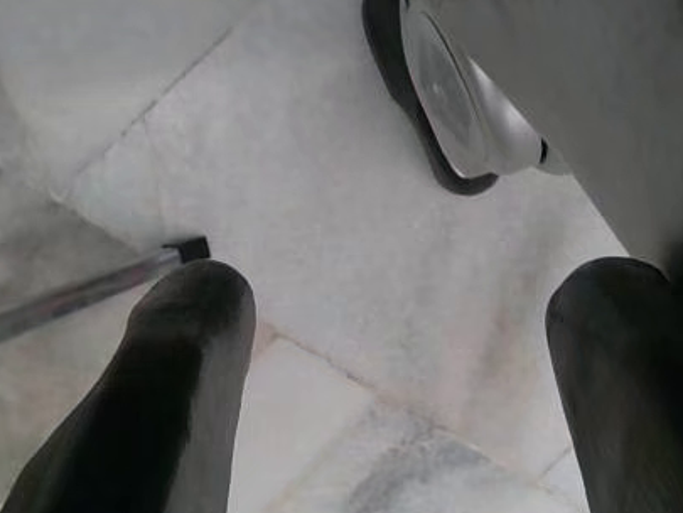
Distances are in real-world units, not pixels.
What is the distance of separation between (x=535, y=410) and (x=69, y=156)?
1.512 ft

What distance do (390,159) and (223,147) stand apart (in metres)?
0.136

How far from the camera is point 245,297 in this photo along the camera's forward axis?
0.344ft

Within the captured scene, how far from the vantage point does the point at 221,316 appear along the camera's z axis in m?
0.091

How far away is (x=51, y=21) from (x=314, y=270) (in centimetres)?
28.4

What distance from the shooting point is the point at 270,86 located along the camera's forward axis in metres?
0.540

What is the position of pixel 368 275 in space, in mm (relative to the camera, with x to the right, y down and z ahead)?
(24, 17, 582)

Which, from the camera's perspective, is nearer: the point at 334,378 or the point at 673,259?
the point at 673,259

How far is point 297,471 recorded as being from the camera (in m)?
0.628

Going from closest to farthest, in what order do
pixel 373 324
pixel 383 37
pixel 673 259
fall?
pixel 673 259
pixel 383 37
pixel 373 324

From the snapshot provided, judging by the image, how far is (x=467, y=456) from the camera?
628 millimetres

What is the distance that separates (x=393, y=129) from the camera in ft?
1.808

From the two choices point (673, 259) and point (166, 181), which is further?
point (166, 181)

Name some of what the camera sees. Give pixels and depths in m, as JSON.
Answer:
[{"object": "floor", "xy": [29, 51], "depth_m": 0.529}]

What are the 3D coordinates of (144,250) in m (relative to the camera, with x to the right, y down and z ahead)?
(-0.165, -0.004, 0.571)

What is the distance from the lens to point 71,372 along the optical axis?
0.596 m

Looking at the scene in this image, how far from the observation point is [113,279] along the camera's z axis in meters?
0.499

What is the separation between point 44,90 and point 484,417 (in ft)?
1.532
